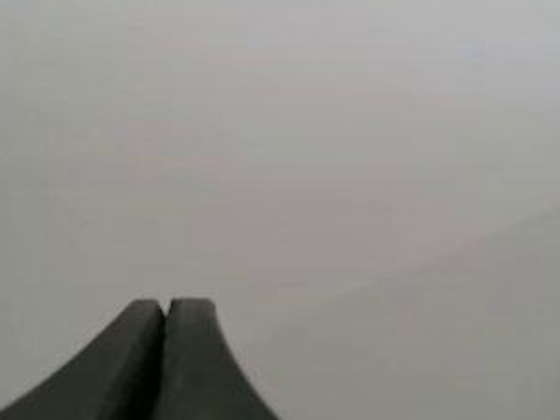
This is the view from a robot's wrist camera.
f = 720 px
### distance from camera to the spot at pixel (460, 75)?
17.9 inches

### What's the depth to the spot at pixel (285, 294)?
19.2 inches

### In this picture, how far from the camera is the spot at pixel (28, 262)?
18.0 inches

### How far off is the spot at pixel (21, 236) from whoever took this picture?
17.7 inches

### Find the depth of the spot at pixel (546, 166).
19.1 inches

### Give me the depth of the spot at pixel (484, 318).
20.3 inches

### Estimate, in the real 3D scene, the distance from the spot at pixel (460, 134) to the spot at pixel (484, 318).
5.3 inches

